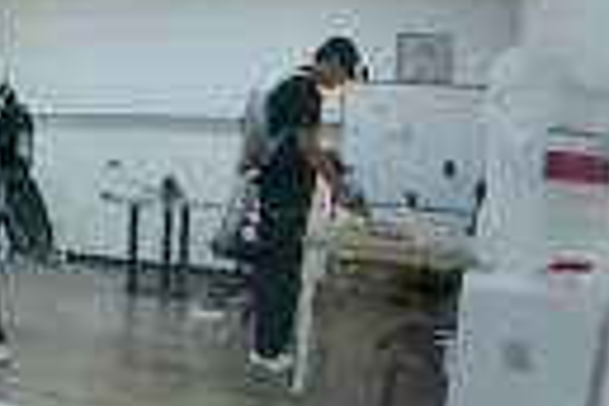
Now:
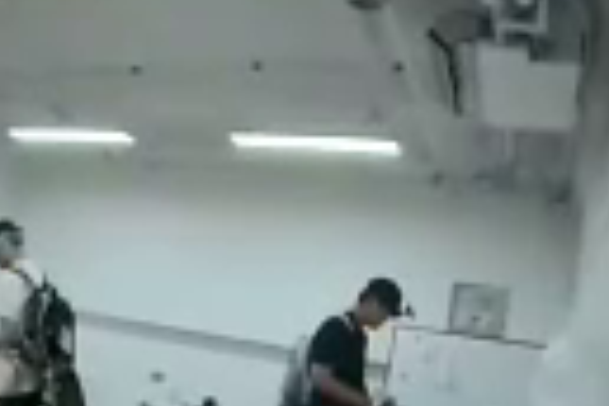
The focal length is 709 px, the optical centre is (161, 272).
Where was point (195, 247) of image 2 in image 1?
[133, 28]
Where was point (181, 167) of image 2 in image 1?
out of view
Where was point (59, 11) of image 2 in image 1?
out of view
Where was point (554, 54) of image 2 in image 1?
out of view
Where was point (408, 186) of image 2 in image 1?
out of view
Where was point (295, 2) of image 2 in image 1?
out of view
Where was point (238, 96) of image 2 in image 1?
out of view
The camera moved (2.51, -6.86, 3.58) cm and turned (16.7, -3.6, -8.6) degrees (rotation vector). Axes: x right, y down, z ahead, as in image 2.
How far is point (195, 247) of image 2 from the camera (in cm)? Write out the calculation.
Match in image 1: (133, 28)
Lens distortion: too large to triangulate
Estimated depth ~ 552.7 cm
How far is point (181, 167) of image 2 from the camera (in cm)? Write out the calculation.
Match in image 1: out of view, so can't triangulate
Estimated depth ~ 602.2 cm
